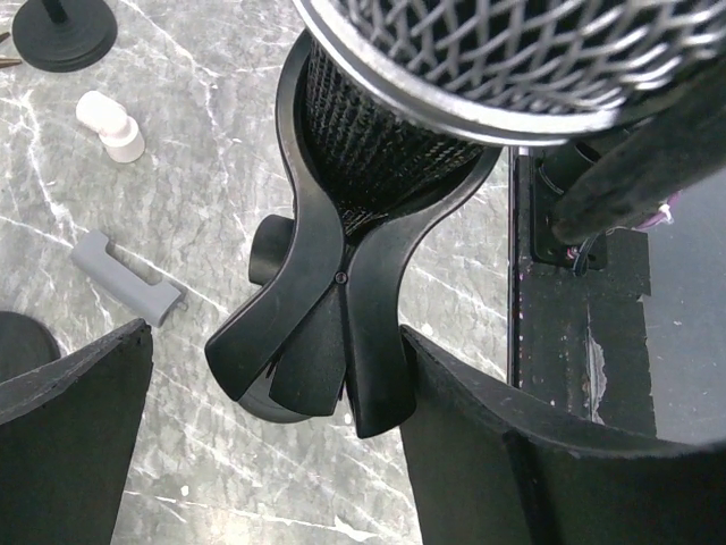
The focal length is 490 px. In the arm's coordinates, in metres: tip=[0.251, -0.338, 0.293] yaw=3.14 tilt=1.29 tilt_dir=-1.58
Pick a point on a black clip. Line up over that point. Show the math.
Black clip: at (345, 307)
Going straight down, the gripper lands at: (271, 333)
Offset right in the image ≈ 0.019 m
Offset up in the image ≈ -0.001 m
Image right, in the arm's axes = (cos(yaw), sin(yaw)) = (cos(3.14), sin(3.14)) = (-1.000, 0.002)
Image up, in the arm's axes = (-sin(yaw), cos(yaw)) = (-0.002, -1.000)
Move = offset right × image right + offset up × image up = 0.019 × (-1.000, 0.002) + (-0.001) × (-0.002, -1.000) = (-0.019, 0.001) m
Target = tip + move = (0.251, -0.338) + (-0.019, 0.001) = (0.232, -0.337) m
Length of the move = √((-0.019)² + 0.001²) = 0.019 m
Lined up to begin with (within 0.02 m)? 0.019 < 0.02, so yes
